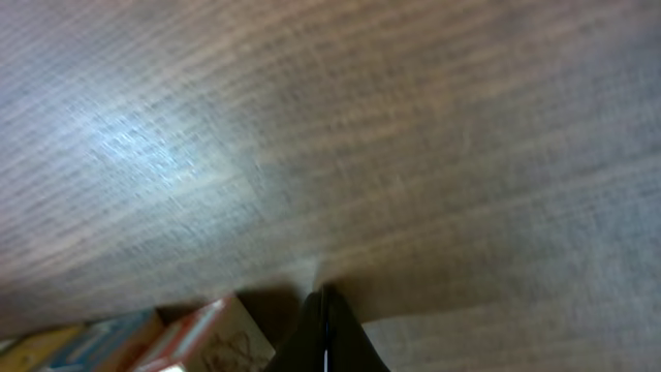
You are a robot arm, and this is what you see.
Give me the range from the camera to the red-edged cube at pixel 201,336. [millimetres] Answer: 85mm
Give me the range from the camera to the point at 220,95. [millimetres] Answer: 87mm
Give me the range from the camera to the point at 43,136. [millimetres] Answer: 99mm
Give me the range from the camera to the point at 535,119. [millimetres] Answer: 76mm
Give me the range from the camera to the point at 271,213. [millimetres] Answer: 93mm
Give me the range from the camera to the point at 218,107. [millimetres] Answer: 88mm
